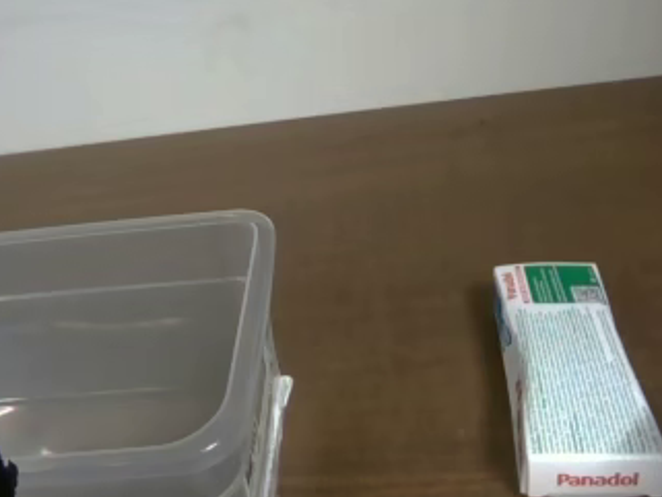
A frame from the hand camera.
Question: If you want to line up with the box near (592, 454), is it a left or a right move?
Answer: right

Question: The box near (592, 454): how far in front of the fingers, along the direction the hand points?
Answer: 11.3 cm

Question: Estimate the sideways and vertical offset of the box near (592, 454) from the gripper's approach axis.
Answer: right: 10.5 cm; down: 12.3 cm

